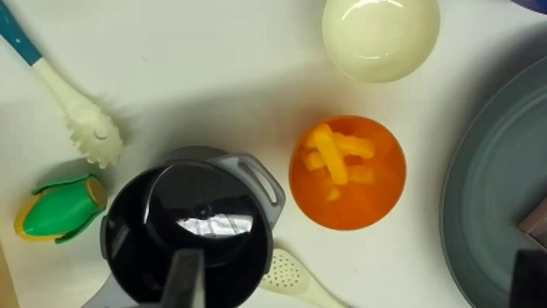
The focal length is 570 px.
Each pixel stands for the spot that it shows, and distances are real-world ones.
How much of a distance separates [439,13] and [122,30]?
227 mm

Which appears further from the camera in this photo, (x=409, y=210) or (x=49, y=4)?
(x=409, y=210)

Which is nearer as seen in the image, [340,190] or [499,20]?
[340,190]

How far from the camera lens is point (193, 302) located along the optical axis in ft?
0.420

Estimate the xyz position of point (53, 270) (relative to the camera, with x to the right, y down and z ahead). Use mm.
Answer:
(-187, 99, 473)

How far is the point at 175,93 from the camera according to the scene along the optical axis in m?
0.444

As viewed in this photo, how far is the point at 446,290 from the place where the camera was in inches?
19.20

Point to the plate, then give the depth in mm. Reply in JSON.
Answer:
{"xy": [491, 170], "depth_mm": 460}

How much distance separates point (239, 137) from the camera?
17.88 inches

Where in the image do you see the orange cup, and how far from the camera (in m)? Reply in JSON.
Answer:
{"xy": [367, 210], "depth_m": 0.390}

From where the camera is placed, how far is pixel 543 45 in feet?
1.466

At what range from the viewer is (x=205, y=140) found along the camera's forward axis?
1.486ft

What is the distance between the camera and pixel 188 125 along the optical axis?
0.450m

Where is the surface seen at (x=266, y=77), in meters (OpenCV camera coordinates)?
(-0.006, -0.059, 0.444)

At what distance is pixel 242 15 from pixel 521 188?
0.258 metres

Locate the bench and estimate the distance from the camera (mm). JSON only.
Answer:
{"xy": [209, 14], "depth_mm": 432}

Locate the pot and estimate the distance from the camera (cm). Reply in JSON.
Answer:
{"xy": [232, 267], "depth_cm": 43.9}

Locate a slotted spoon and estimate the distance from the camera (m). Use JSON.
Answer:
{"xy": [327, 301], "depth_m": 0.480}

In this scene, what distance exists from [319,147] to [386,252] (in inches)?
5.61

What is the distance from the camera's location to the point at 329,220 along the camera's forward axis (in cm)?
39.4

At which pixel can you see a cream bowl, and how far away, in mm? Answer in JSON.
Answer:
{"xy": [381, 25], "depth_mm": 425}

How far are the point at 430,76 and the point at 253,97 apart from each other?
5.35 inches

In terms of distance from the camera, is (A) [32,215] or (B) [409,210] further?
(B) [409,210]
